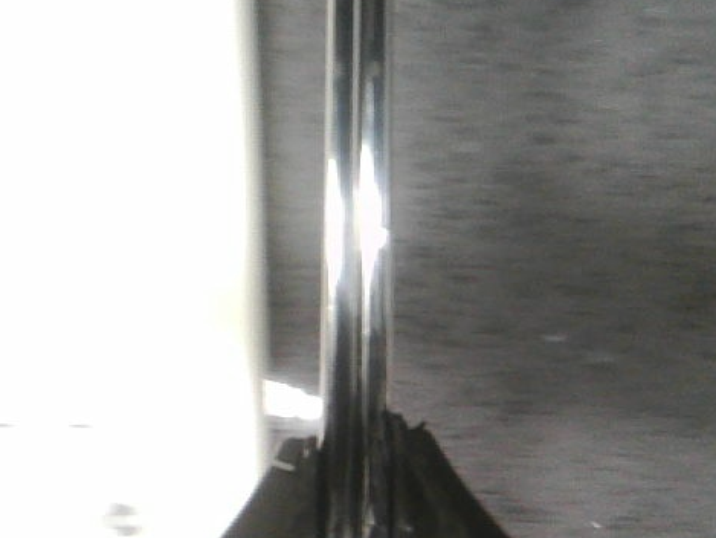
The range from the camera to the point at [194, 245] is eight inches.
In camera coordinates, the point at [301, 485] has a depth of four inches.
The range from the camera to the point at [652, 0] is eight inches.
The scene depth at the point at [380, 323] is eight inches.
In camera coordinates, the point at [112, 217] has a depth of eight inches.
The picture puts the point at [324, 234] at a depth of eight inches.
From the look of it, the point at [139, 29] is eight inches from the camera.
